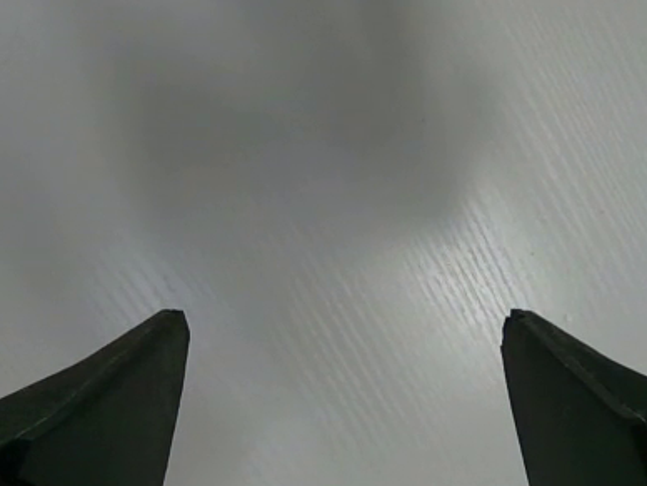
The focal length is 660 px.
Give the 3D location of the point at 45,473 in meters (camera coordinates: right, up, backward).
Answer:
(-0.034, -0.028, -0.083)

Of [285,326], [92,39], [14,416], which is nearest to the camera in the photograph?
[14,416]

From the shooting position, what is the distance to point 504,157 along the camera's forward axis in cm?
23.2

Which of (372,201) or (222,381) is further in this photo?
(222,381)

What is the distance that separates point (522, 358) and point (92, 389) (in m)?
0.082

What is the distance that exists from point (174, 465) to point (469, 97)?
18.6 centimetres

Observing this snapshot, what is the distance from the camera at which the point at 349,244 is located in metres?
0.243

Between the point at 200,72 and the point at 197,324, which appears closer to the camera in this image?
the point at 200,72

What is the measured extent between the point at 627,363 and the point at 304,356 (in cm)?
12.7

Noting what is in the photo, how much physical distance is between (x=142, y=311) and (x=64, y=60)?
0.310 feet

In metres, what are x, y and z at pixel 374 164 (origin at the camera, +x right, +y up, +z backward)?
(0.018, 0.028, -0.235)

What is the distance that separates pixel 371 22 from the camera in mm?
222

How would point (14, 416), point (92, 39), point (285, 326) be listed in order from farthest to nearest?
1. point (285, 326)
2. point (92, 39)
3. point (14, 416)

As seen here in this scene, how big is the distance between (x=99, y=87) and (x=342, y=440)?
0.533ft

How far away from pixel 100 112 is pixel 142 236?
0.152 feet

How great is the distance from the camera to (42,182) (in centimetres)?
24.2

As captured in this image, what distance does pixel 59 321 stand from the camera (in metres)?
0.256

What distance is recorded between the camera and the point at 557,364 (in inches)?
4.33

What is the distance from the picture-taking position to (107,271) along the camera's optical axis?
0.820 feet

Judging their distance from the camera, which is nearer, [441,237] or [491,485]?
[441,237]

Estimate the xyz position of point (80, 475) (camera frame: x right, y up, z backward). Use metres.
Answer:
(-0.034, -0.032, -0.093)

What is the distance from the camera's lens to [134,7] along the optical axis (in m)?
0.224

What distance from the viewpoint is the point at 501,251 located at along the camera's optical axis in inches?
9.52
